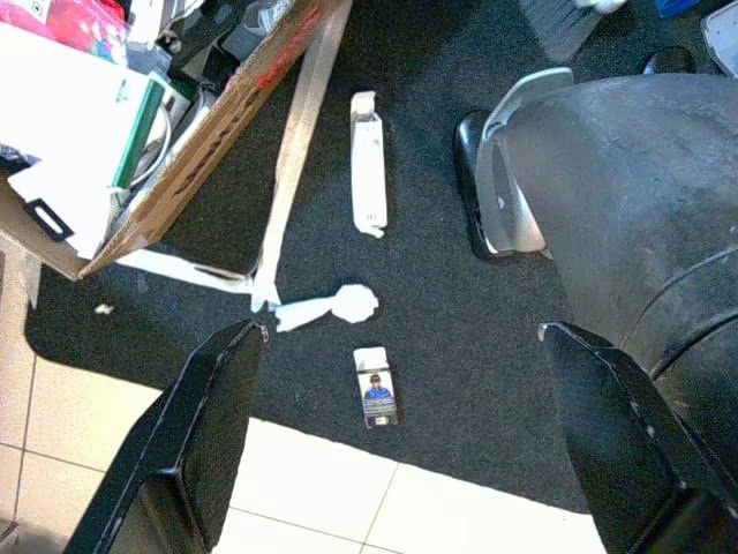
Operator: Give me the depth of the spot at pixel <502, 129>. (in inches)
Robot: ~11.6 inches.
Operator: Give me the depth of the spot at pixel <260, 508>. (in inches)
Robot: ~29.6 inches.
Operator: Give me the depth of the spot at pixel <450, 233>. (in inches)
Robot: ~24.5 inches.
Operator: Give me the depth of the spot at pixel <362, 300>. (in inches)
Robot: ~24.4 inches.
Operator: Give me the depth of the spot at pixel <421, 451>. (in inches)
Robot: ~28.1 inches.
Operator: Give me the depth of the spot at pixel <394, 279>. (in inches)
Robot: ~25.2 inches.
